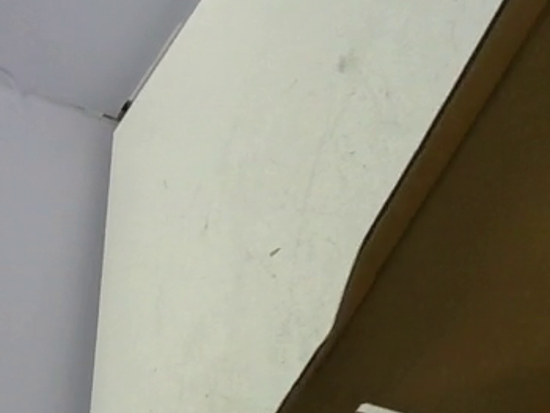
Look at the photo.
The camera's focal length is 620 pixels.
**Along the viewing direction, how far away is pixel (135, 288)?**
Pixel (135, 288) appears at a camera distance of 61.7 cm.

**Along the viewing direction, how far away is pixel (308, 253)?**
Pixel (308, 253) appears at a camera distance of 36.5 cm.

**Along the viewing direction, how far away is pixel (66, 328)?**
Pixel (66, 328) appears at a camera distance of 74.9 cm.

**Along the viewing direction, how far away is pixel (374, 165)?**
Pixel (374, 165) appears at a camera distance of 33.2 cm.

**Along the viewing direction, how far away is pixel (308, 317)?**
Pixel (308, 317) appears at a camera distance of 34.9 cm.

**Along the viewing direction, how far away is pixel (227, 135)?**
Pixel (227, 135) appears at a camera distance of 50.9 cm.

